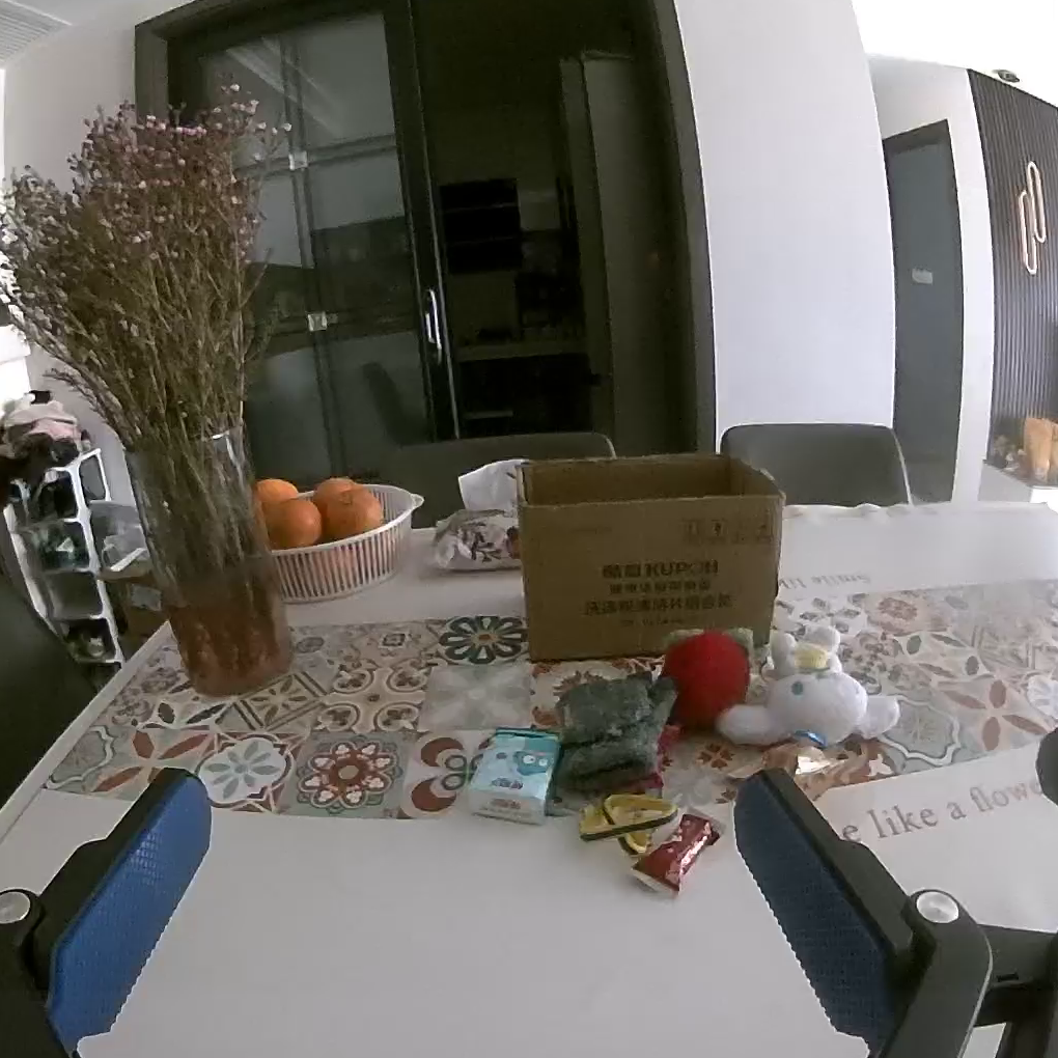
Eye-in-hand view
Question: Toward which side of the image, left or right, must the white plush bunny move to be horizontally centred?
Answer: left

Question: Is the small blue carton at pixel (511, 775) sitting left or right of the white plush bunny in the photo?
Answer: left

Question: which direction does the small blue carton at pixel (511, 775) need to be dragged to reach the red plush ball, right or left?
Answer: right

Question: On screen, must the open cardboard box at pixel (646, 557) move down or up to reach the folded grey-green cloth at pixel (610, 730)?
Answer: down

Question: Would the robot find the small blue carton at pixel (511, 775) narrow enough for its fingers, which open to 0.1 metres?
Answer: yes

